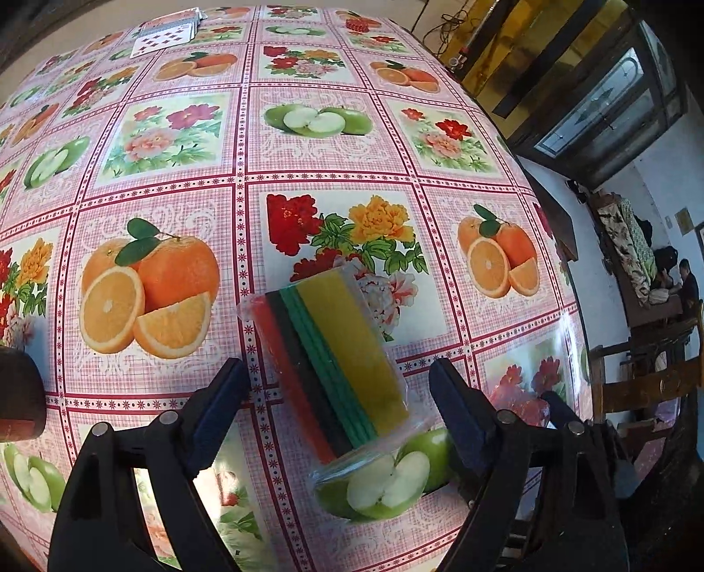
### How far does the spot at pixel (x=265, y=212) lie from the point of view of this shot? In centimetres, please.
Somewhere near 13.2 centimetres.

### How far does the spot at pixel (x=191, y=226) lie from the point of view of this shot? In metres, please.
Looks like 0.120 metres.

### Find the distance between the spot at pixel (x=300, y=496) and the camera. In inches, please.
The depth is 3.8 inches.

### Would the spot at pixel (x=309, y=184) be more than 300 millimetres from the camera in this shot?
nope

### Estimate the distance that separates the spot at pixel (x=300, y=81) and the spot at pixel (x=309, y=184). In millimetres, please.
Best guess: 121 millimetres.

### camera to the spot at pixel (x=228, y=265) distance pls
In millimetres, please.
Looks like 120 millimetres.

